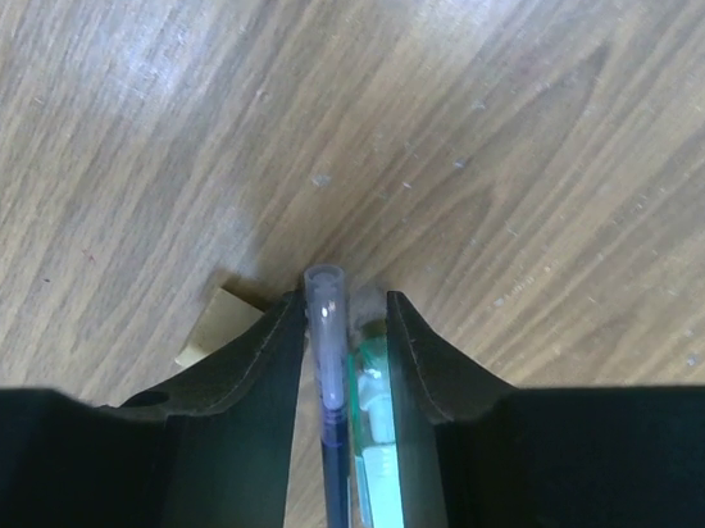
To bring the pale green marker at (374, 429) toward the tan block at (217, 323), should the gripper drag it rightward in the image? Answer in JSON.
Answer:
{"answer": "no"}
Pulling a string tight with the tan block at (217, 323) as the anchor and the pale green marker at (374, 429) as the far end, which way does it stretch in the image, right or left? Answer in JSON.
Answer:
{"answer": "right"}
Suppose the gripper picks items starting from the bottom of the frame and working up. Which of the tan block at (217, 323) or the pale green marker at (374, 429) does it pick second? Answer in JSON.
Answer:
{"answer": "the tan block"}
